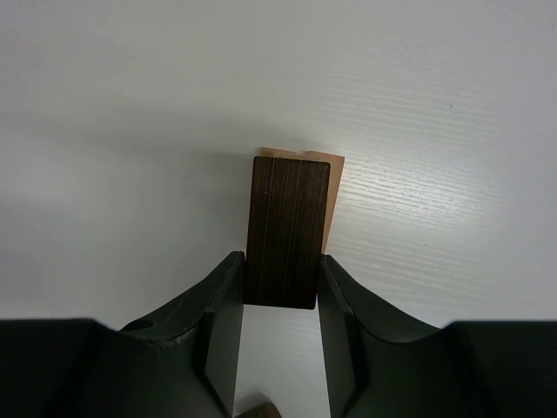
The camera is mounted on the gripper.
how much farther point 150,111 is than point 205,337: 17 cm
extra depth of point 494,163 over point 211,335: 16 cm
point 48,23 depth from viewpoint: 24 cm
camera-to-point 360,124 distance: 24 cm
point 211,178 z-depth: 25 cm
